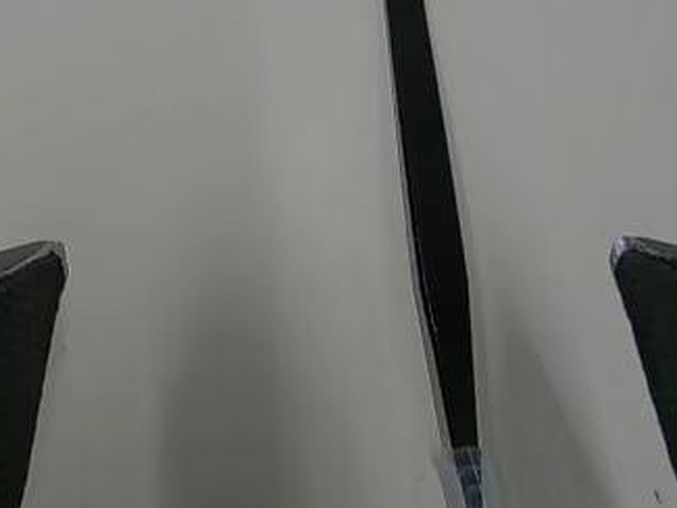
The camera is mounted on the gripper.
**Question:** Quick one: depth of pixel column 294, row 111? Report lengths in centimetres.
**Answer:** 15.6 centimetres

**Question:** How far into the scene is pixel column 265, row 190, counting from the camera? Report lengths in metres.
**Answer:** 0.146 metres

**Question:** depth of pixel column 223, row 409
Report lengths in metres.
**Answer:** 0.124 metres

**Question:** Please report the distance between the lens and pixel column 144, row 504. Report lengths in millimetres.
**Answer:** 115 millimetres

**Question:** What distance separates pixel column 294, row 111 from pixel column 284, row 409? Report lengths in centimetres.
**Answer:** 5.9 centimetres

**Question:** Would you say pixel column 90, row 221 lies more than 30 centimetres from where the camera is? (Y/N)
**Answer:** N

